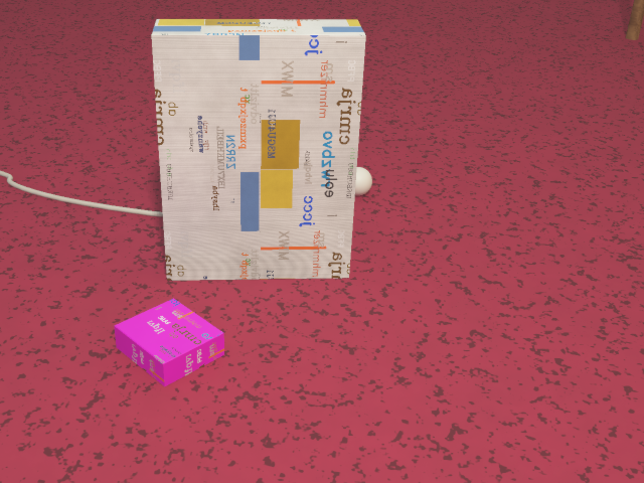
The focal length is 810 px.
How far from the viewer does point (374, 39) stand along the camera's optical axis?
1829 millimetres

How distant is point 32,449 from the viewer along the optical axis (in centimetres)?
68.2

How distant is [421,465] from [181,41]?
0.46 metres

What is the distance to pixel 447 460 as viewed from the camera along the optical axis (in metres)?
0.70

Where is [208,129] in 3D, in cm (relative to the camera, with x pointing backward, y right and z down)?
(-83.6, -11.8, -11.7)

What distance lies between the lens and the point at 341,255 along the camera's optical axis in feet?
3.04

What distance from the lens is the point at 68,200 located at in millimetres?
1076

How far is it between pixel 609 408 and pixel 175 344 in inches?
16.28

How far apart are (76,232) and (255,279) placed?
25.2cm

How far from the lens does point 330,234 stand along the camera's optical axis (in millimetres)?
913

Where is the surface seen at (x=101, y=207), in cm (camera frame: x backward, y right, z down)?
(-106.6, -29.6, -4.5)

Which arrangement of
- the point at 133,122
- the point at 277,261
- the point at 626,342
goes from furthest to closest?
the point at 133,122
the point at 277,261
the point at 626,342

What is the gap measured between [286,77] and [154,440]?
376 millimetres

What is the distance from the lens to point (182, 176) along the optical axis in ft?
2.82

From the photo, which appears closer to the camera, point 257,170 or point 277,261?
point 257,170

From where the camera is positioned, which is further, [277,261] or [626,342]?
[277,261]

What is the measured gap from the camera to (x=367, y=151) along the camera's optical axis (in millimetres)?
1273

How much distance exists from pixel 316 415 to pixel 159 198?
1.567ft

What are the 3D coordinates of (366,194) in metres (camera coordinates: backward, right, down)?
(-1.139, 0.063, -0.066)

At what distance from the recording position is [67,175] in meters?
1.16

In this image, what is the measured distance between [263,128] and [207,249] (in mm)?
158

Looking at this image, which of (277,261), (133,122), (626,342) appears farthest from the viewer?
(133,122)
